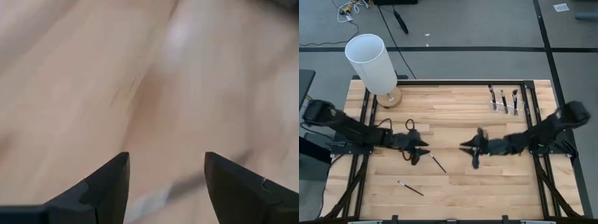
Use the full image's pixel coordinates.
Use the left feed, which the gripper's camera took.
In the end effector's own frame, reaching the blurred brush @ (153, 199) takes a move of 0.006 m to the left, 0.059 m down and 0.047 m forward.
